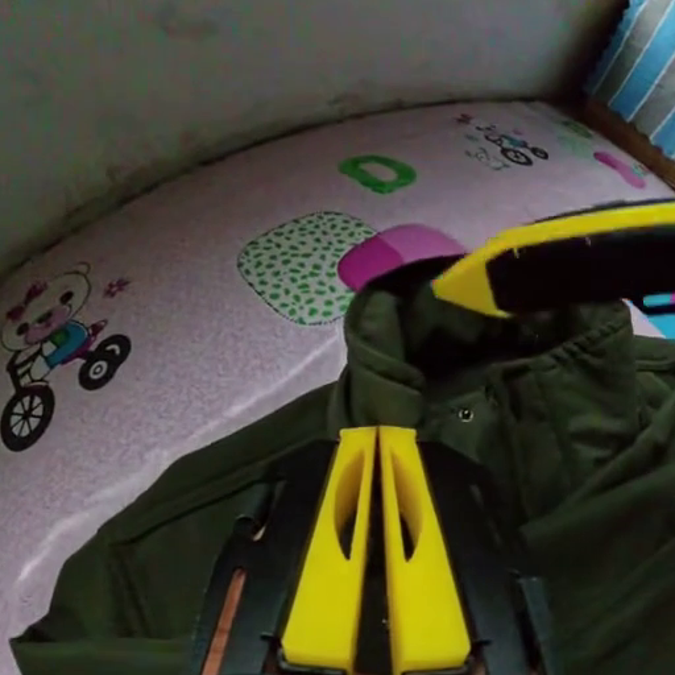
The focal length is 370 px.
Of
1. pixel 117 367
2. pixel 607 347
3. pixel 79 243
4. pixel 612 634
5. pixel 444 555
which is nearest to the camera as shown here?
pixel 444 555

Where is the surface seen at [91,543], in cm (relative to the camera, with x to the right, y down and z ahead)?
(-14.7, 10.8, 16.6)

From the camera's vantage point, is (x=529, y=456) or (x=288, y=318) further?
(x=288, y=318)

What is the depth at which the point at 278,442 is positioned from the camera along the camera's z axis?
0.22 meters

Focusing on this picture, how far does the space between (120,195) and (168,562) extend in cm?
42.8

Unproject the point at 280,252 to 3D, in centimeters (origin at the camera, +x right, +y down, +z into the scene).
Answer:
(-5.5, -8.3, 35.9)

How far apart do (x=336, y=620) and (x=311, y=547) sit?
1.9cm

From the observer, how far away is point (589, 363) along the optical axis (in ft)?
0.71

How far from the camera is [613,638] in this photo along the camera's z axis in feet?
0.40

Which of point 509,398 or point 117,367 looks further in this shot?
point 117,367

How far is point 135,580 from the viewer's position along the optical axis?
0.15 meters

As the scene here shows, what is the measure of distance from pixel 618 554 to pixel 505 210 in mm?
416

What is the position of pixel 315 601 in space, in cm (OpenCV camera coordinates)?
(-0.5, 5.0, 5.9)

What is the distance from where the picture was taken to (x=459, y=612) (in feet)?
0.18

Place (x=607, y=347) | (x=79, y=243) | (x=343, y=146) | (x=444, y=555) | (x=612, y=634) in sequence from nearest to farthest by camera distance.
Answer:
(x=444, y=555) < (x=612, y=634) < (x=607, y=347) < (x=79, y=243) < (x=343, y=146)

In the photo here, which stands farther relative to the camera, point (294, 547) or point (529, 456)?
point (529, 456)

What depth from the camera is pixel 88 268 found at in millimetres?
349

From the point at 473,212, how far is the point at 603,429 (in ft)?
1.02

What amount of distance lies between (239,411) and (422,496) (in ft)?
0.62

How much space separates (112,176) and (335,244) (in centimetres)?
28.9

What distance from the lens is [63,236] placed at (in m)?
0.39

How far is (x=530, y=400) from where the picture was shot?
0.22 metres

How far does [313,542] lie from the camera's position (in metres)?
0.07
